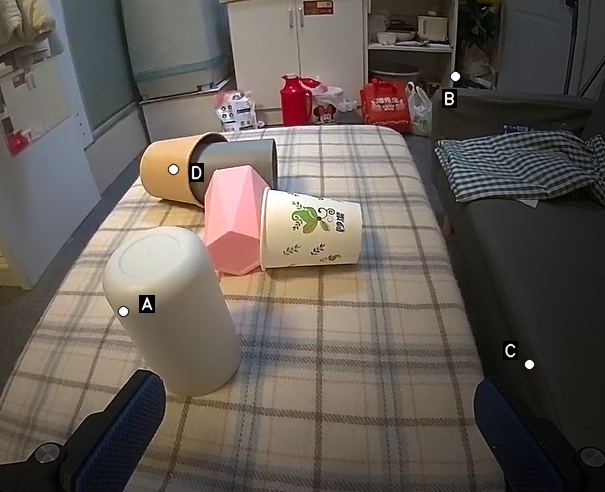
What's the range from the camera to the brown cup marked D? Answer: From where the picture was taken, the brown cup marked D is about 38.6 centimeters away.
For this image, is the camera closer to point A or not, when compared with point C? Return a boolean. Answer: True
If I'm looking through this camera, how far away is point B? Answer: From the lens, point B is about 190.3 centimeters away.
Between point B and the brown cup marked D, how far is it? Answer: The actual distance between the brown cup marked D and point B is close to 205.7 centimeters.
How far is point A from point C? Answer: As the crow flies, point A to point C is 53.6 centimeters.
